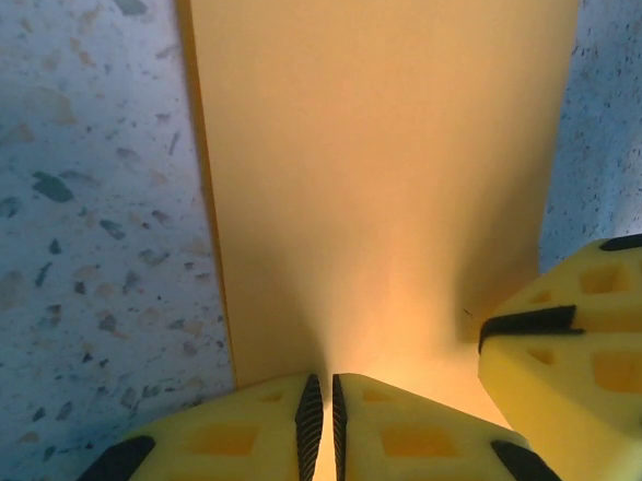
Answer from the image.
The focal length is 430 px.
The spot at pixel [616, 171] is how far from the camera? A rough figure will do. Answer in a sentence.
The camera is 15 cm from the spot at pixel [616, 171].
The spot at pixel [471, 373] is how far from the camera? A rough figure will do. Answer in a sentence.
The camera is 13 cm from the spot at pixel [471, 373].
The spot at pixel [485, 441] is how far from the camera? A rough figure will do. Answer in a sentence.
The camera is 6 cm from the spot at pixel [485, 441].
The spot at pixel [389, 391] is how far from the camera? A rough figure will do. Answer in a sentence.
The camera is 8 cm from the spot at pixel [389, 391].
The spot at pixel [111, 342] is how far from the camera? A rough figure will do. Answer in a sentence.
The camera is 7 cm from the spot at pixel [111, 342].
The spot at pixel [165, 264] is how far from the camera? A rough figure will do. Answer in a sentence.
The camera is 7 cm from the spot at pixel [165, 264].
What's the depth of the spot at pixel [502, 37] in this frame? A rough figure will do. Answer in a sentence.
It's about 10 cm away.
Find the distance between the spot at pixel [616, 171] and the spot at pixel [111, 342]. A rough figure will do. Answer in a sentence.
The distance is about 16 cm.
